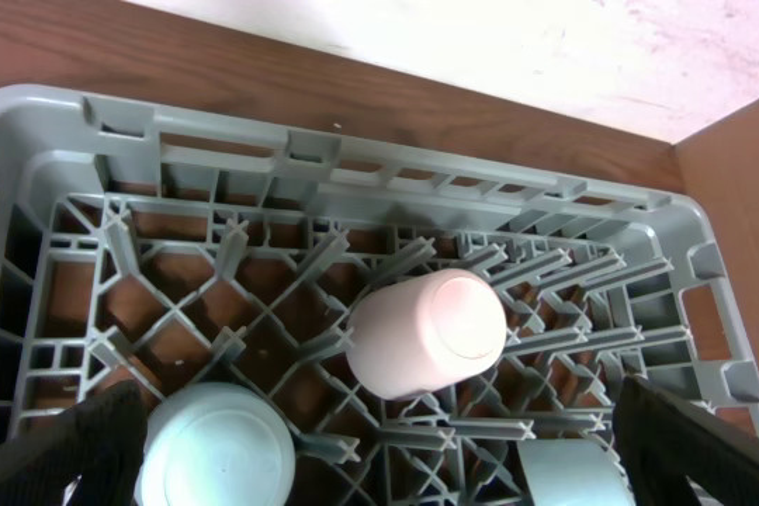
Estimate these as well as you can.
**how much further forward from the jaw tips to the pinkish-white cup at pixel x=427, y=331
[centimetres] Leave out the unit.**
12.1

**What's the horizontal offset of the pinkish-white cup at pixel x=427, y=331 from the tool tip in this view in centimetres? Leave out the unit. Count right as positive.**
2.2

**For alignment with the light blue cup at pixel x=218, y=450, how much vertical motion in the tool frame does the gripper need in centimetres? Leave out the unit. Count up as positive.**
-7.2

**Based on this wrist cam shot, is the light blue cup at pixel x=218, y=450 left of where the TCP is now?**
Yes.

